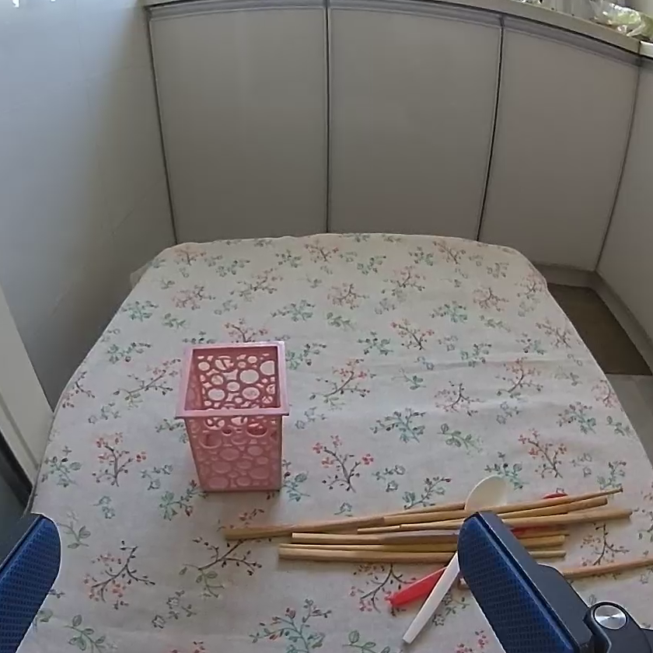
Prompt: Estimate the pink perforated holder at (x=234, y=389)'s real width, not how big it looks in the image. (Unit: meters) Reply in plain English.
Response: Best guess: 0.069 m.

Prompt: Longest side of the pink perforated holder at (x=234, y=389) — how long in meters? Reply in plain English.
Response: That's around 0.120 m.

